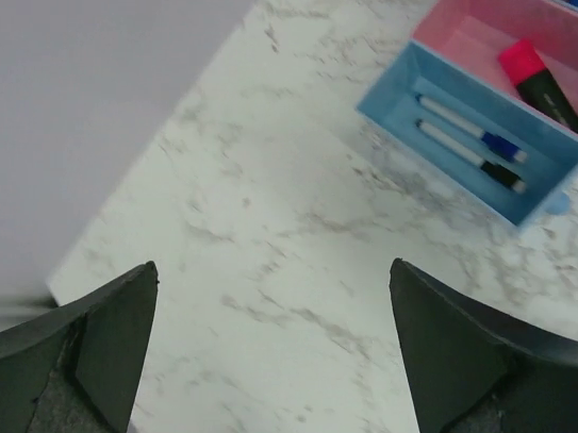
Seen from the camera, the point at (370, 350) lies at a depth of 396 millimetres.
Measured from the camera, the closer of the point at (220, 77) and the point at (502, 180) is the point at (502, 180).
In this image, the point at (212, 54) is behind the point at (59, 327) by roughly 437 millimetres.
